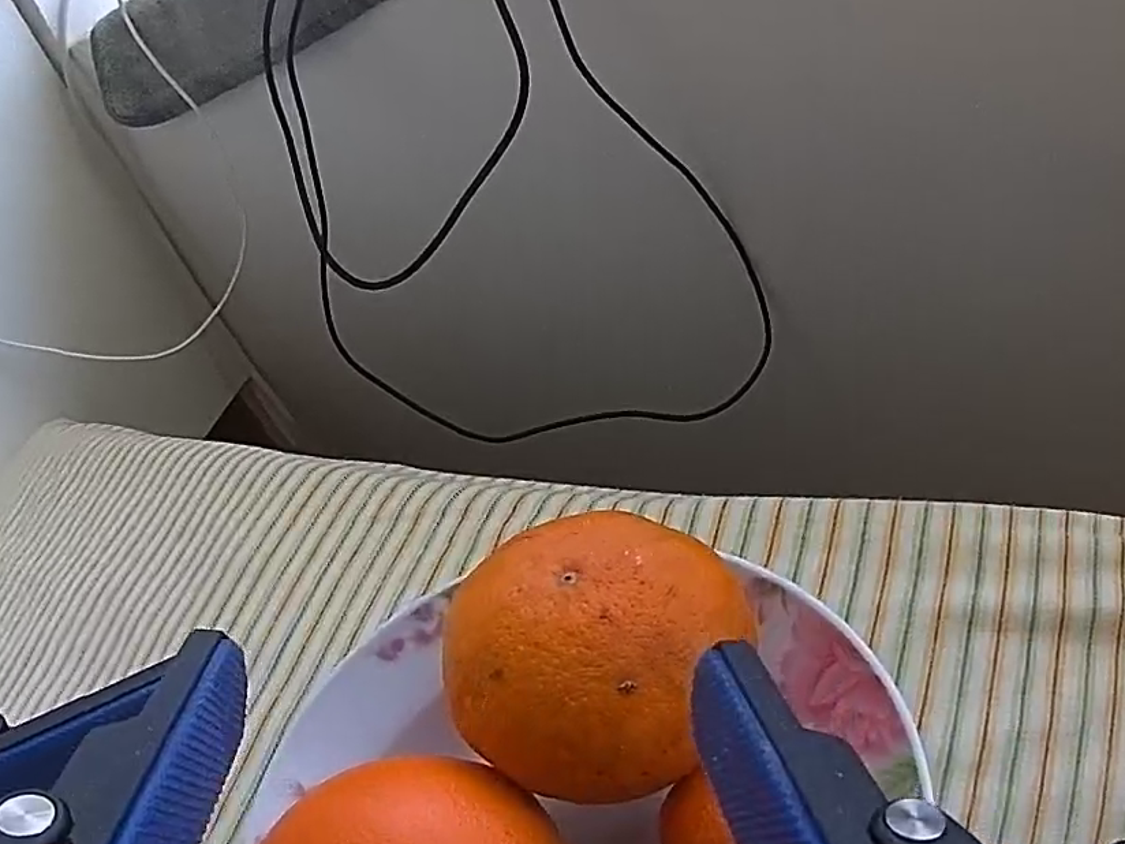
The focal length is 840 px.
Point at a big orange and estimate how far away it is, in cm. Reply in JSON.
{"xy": [580, 630], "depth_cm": 17.4}
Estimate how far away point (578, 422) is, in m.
0.570
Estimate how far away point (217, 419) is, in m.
0.689
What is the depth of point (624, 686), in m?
0.167
